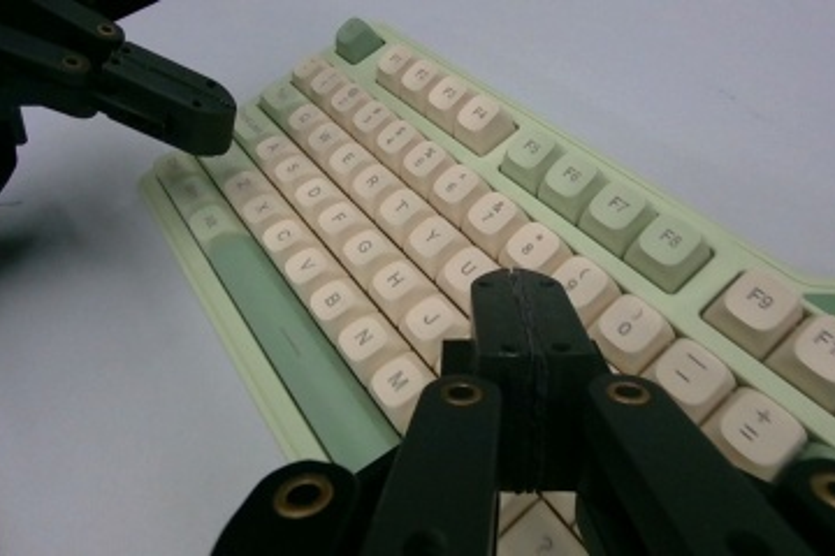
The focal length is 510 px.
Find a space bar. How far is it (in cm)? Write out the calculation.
Position in the image: (344, 415)
Edge pixels: (271, 365), (321, 331)
Apparent size = sqrt((321 - 271)^2 + (365 - 331)^2) = 60 px
Actual size: about 1.8 cm
Depth = focal length * actual size / apparent size = 510 * 1.8 / 60 = 15.3 cm
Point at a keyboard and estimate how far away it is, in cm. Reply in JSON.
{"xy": [390, 186], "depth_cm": 18.2}
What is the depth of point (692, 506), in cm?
4.7
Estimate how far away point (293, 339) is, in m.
0.155
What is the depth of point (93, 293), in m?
0.222
